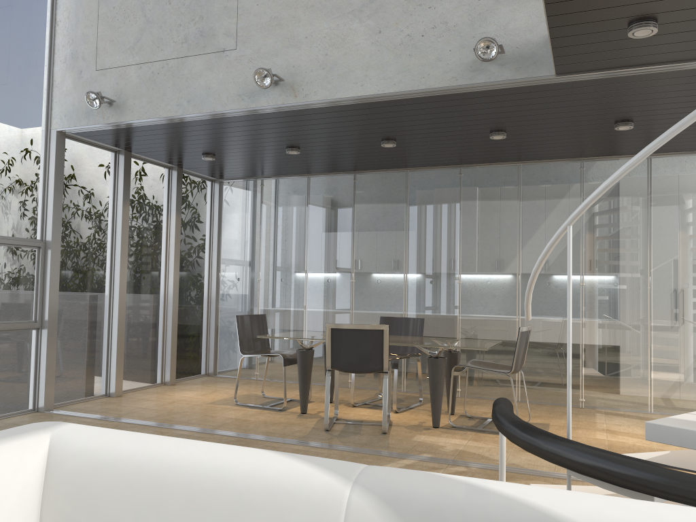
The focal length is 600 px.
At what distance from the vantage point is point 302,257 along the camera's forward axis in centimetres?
784

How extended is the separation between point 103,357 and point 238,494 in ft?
17.7

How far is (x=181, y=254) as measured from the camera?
7.75 m

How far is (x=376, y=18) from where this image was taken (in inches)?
182

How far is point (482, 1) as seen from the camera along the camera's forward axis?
4.31 meters

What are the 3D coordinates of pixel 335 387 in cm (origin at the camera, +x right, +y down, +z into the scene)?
(-12, 120, 573)

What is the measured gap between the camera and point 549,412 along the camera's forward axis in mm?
6192

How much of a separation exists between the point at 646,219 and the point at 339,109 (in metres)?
3.60

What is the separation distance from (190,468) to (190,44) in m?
4.38

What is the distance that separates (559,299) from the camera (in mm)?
6606

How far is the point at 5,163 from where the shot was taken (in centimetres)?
542

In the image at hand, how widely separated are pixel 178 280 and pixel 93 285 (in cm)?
127

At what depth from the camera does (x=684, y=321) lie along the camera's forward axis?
6.15 m

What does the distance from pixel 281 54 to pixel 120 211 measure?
112 inches

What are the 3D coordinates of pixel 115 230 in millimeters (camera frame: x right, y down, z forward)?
(-2553, -340, 6630)

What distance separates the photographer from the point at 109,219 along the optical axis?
6.58 meters

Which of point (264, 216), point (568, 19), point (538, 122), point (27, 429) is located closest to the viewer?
point (27, 429)

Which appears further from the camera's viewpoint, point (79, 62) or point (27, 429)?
point (79, 62)

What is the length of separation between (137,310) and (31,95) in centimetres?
257

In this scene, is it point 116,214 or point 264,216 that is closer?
point 116,214

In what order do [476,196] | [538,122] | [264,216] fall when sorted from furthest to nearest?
[264,216]
[476,196]
[538,122]

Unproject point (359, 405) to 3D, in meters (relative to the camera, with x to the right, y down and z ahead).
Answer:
(0.12, 1.51, 6.31)

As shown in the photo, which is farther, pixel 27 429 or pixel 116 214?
pixel 116 214
